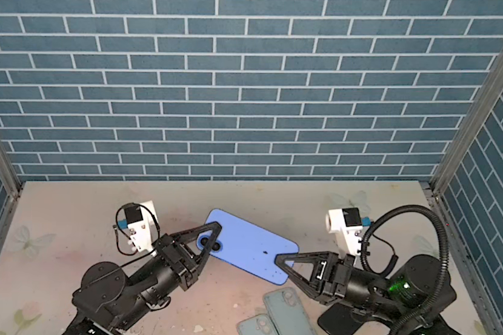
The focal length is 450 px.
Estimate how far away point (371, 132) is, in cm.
114.1
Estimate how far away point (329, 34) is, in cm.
94.0
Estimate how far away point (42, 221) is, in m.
1.165
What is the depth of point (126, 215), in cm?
67.2
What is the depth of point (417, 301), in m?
0.561
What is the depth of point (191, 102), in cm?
106.9
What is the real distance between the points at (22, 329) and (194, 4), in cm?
76.5
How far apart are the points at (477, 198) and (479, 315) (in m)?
0.297
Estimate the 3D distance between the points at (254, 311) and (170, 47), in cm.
60.5
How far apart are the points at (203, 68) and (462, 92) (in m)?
0.615
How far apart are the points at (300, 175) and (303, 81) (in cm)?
29.9
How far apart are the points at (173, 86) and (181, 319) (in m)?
0.531
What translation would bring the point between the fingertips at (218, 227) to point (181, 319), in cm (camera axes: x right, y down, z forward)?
-7.5, 20.4, 29.9
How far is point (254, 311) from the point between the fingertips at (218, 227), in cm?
37.5
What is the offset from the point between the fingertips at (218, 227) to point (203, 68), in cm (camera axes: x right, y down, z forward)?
-2.8, -35.5, 31.8
